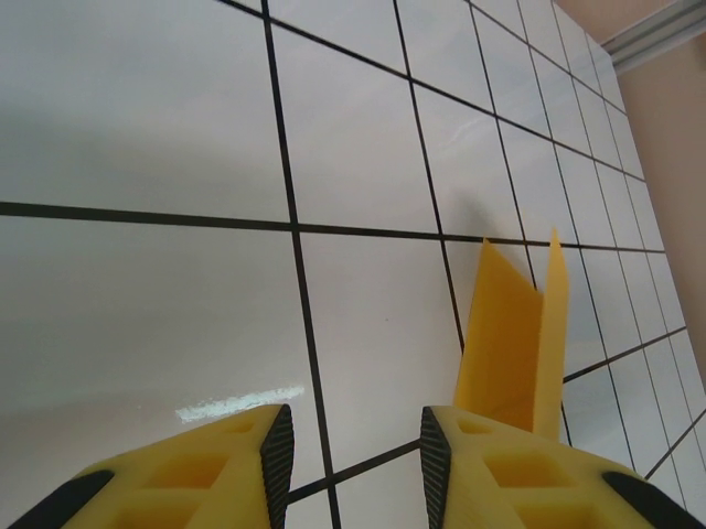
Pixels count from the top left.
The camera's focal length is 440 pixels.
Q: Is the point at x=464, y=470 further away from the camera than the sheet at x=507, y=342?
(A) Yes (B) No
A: B
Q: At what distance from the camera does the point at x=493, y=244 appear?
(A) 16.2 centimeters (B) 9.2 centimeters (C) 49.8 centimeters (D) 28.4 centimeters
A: D
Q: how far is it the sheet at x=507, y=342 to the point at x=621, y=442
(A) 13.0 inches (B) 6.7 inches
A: B
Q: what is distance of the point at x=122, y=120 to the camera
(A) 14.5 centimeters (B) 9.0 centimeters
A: A
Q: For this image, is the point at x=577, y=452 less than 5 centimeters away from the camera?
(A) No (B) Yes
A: A
